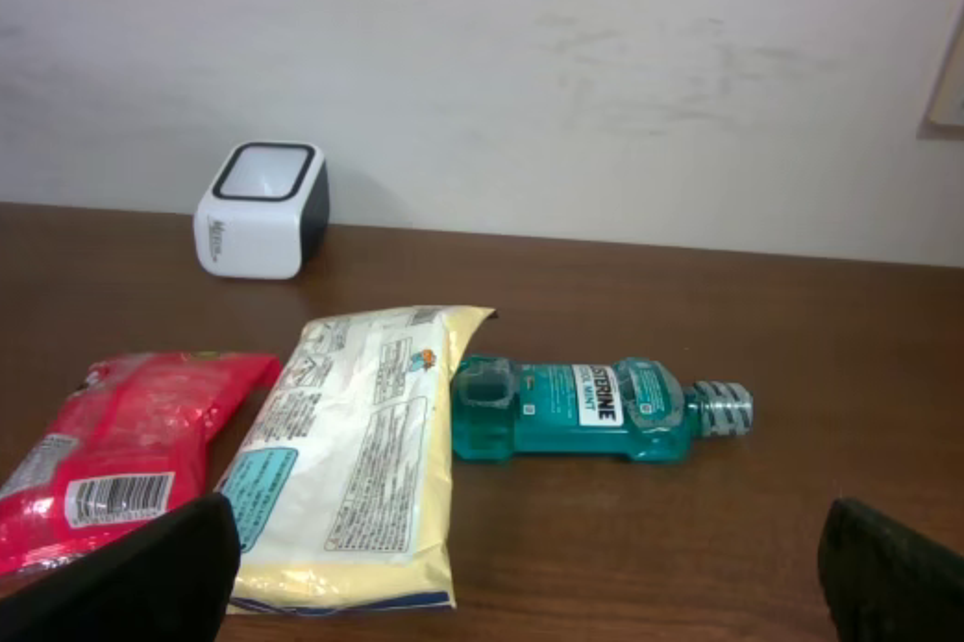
If I exchange the positions of the barcode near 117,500 and the bottle near 591,409, which way does the barcode travel in this photo, right or left?
[A] left
[B] right
Answer:
B
For someone looking through this camera's viewfinder, is the barcode on their right or left?
[A] left
[B] right
Answer:
A
